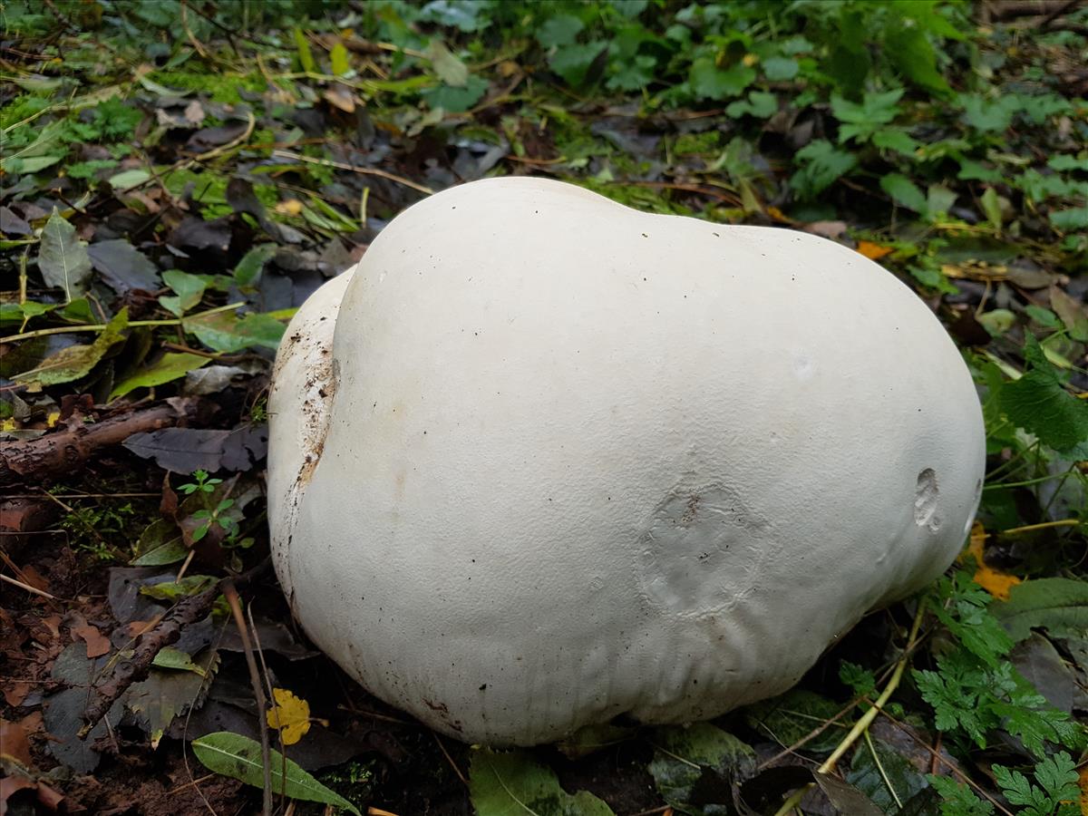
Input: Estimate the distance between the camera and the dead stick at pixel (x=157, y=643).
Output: 52.6 cm
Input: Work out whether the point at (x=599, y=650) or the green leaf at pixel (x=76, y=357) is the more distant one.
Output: the green leaf at pixel (x=76, y=357)
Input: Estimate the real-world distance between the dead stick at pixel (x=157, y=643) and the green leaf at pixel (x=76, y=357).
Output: 24.4 cm
